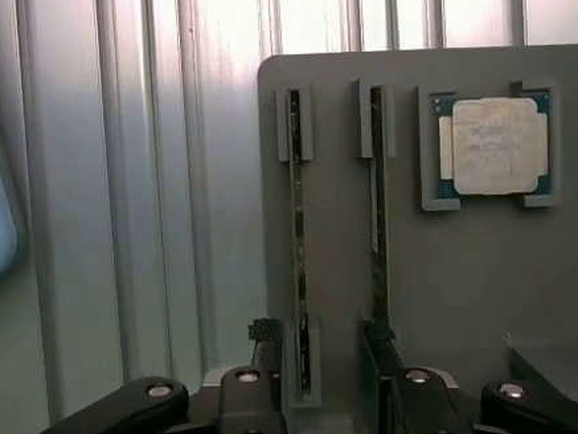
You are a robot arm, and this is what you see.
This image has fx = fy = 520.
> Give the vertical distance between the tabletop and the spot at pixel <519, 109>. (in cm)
About 2.1 cm.
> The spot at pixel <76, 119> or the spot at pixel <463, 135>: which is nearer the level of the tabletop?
The spot at pixel <76, 119>.
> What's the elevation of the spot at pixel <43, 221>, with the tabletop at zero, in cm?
About 0.0 cm.
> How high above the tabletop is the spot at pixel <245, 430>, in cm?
About 17.3 cm.
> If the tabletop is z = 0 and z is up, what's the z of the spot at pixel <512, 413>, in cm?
About 16.4 cm.
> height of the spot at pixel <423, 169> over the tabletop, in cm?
About 1.8 cm.
